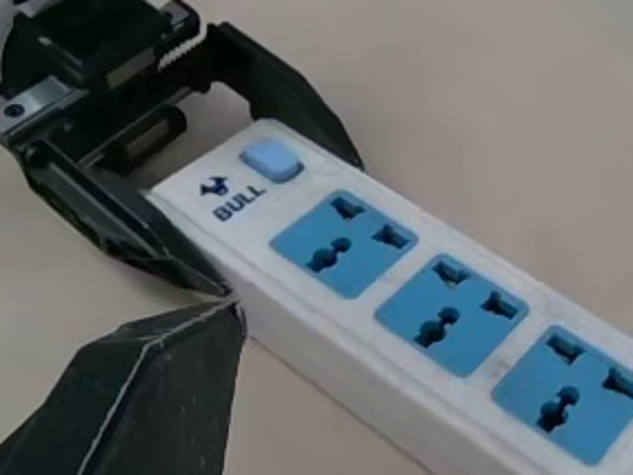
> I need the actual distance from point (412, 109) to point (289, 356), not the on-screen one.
approximately 12.5 centimeters
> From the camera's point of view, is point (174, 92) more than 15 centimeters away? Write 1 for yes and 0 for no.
1
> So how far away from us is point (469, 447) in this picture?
approximately 22.5 centimeters
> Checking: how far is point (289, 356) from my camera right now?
approximately 26.8 centimeters
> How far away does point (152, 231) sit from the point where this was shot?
approximately 26.7 centimeters
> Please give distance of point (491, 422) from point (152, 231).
approximately 11.4 centimeters
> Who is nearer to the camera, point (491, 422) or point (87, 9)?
point (491, 422)
